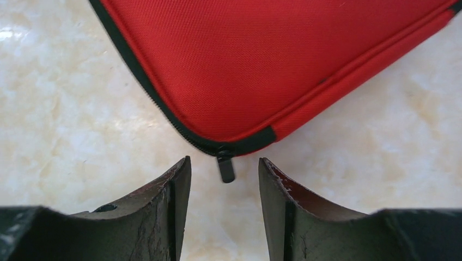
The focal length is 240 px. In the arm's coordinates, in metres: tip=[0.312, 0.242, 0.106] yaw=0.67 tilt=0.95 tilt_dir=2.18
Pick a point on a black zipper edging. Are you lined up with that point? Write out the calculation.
Black zipper edging: pixel (225, 150)
Spot straight below the gripper: (224, 164)
Offset right in the picture ≈ 0.000 m
Offset up in the picture ≈ 0.009 m
Picture right, in the arm's axes = (cos(yaw), sin(yaw)) = (cos(0.67), sin(0.67)) = (0.784, 0.621)
Picture up, in the arm's axes = (-sin(yaw), cos(yaw)) = (-0.621, 0.784)
Move = offset right × picture right + offset up × picture up = 0.000 × (0.784, 0.621) + 0.009 × (-0.621, 0.784) = (-0.006, 0.007) m
Target = tip + move = (0.312, 0.242) + (-0.006, 0.007) = (0.306, 0.249) m
Length of the move = √((-0.006)² + 0.007²) = 0.009 m
Lined up (within 0.02 m)? 0.009 < 0.02, so yes
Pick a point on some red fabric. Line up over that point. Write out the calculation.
Red fabric: pixel (238, 57)
Spot straight below the gripper: (224, 164)
Offset right in the picture ≈ 0.007 m
Offset up in the picture ≈ 0.068 m
Picture right, in the arm's axes = (cos(yaw), sin(yaw)) = (cos(0.67), sin(0.67)) = (0.784, 0.621)
Picture up, in the arm's axes = (-sin(yaw), cos(yaw)) = (-0.621, 0.784)
Move = offset right × picture right + offset up × picture up = 0.007 × (0.784, 0.621) + 0.068 × (-0.621, 0.784) = (-0.037, 0.058) m
Target = tip + move = (0.312, 0.242) + (-0.037, 0.058) = (0.275, 0.300) m
Length of the move = √((-0.037)² + 0.058²) = 0.069 m
Lined up before the move (within 0.02 m)? 0.069 ≥ 0.02, so no
